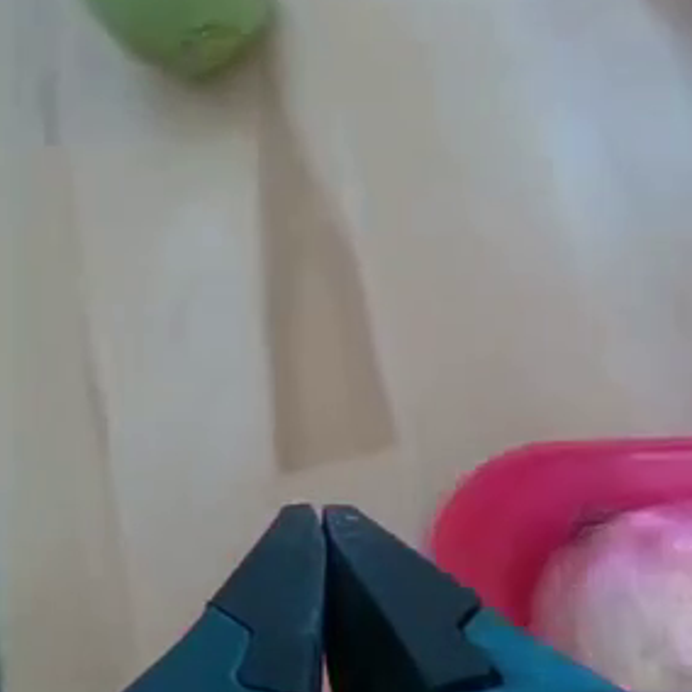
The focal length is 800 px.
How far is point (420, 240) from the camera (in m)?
0.185
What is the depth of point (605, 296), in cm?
16.5
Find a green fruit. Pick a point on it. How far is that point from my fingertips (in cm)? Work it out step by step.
Where the fingertips would meet: pixel (333, 539), depth: about 10.9 cm
Green fruit: pixel (183, 10), depth: about 19.5 cm
Forward = object depth - fingertip depth = 19.5 - 10.9 = 8.6 cm
Right of the fingertips: about -2.8 cm
Down from the fingertips: about -11.6 cm
Total distance = sqrt(forward^2 + right^2 + down^2) = sqrt(8.6^2 + (-2.8)^2 + (-11.6)^2) = 14.7 cm
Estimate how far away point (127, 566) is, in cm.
21.1
